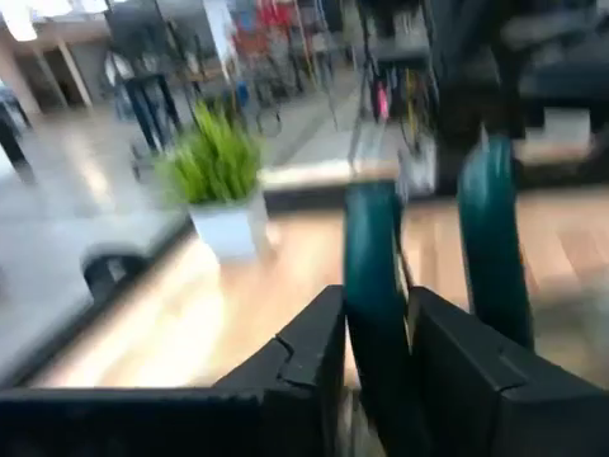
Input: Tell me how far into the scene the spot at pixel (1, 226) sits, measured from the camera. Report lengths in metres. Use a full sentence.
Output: The distance from the camera to the spot at pixel (1, 226) is 3.747 metres.
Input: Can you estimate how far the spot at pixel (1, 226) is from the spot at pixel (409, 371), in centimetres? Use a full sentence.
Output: The distance from the spot at pixel (409, 371) to the spot at pixel (1, 226) is 449.4 centimetres.
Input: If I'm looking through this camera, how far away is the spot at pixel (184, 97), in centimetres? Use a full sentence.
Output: The spot at pixel (184, 97) has a depth from the camera of 427.2 centimetres.
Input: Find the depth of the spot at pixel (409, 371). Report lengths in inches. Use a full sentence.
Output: The spot at pixel (409, 371) lies at roughly 3.6 inches from the camera.
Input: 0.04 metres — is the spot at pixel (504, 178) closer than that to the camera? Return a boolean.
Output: false
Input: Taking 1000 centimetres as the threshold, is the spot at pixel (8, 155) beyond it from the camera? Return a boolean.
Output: false
